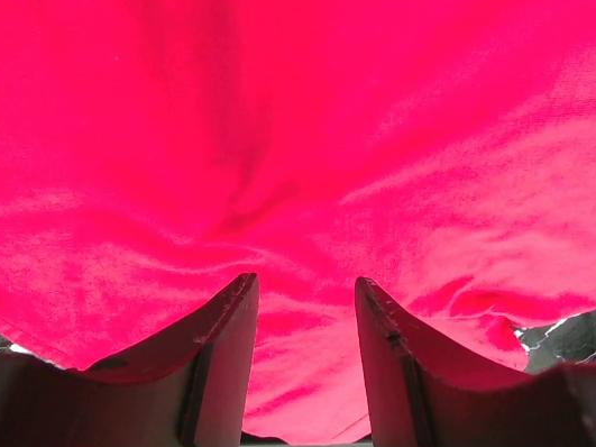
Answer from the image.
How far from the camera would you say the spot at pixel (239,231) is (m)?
0.170 m.
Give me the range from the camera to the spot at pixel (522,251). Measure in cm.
20.8 cm.
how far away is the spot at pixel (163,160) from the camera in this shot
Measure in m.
0.144 m.
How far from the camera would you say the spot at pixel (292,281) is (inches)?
7.6 in.
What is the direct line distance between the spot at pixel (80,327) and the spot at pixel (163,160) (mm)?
96 mm.
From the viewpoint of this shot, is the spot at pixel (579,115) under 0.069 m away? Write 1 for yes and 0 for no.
0
